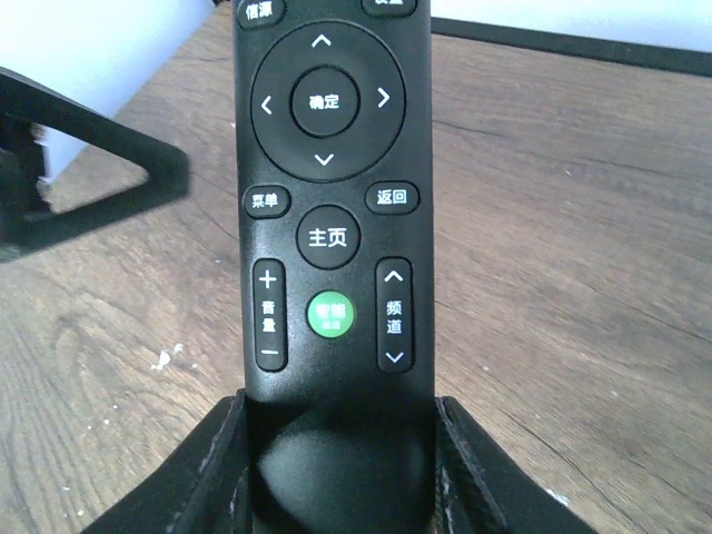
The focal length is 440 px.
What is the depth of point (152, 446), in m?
0.310
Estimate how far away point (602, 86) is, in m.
0.310
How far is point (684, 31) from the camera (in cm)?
31.0
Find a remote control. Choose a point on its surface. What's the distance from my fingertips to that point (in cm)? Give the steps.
Where the fingertips would meet: pixel (361, 423), depth ~ 9.5 cm
Remote control: pixel (328, 224), depth ~ 8.1 cm
Ahead = object depth - fingertip depth = 8.1 - 9.5 = -1.4 cm
Right of the fingertips ~ -0.6 cm
Down from the fingertips ~ -4.2 cm
Distance = sqrt(ahead**2 + right**2 + down**2) = sqrt((-1.4)**2 + (-0.6)**2 + (-4.2)**2) = 4.5 cm
